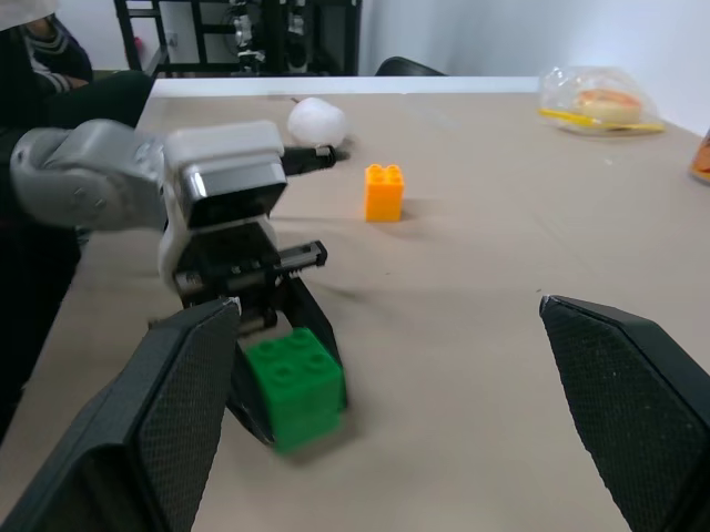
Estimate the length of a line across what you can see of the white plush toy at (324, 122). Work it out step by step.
True size ≈ 7.0 cm
Endpoints: (289, 121), (347, 123)
Size in the image = √((347 − 289)² + (123 − 121)²) = 58 px
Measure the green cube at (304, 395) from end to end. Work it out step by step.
True size ≈ 5.0 cm
Endpoints: (286, 337), (318, 437)
Size in the image = √((318 − 286)² + (437 − 337)²) = 105 px
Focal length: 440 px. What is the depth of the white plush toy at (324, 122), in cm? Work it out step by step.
Depth = focal length × true size ÷ size in the image = 440 × 7.0 ÷ 58 = 53.1 cm
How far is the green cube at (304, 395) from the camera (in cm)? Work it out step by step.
Depth = focal length × true size ÷ size in the image = 440 × 5.0 ÷ 105 = 21.0 cm
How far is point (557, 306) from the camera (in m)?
0.09
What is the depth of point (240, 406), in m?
0.19
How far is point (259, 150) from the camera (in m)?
0.19
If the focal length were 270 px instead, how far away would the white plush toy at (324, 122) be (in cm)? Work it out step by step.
Depth = focal length × true size ÷ size in the image = 270 × 7.0 ÷ 58 = 32.6 cm
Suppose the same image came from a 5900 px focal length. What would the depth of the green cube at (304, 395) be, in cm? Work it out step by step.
Depth = focal length × true size ÷ size in the image = 5900 × 5.0 ÷ 105 = 281.0 cm
